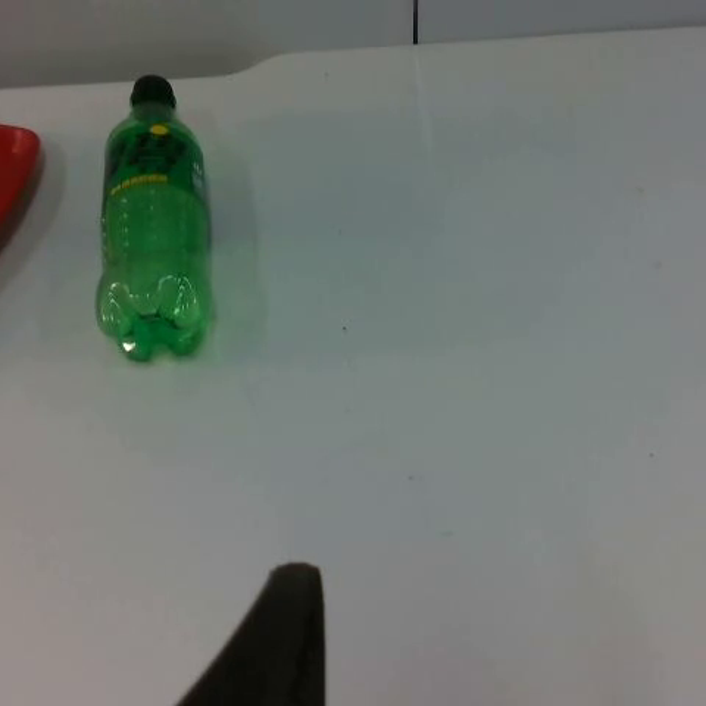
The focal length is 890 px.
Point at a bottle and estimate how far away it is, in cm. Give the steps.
Pixel: (153, 294)
Endpoints: (102, 217), (208, 217)
Span in pixels = 208 - 102 = 106 px
Physical span ≈ 6.1 cm
Depth = focal length · physical span / span in pixels = 890 · 6.1 / 106 = 51.2 cm
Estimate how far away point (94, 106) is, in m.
0.69
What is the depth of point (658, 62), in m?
0.70
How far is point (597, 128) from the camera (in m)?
0.65
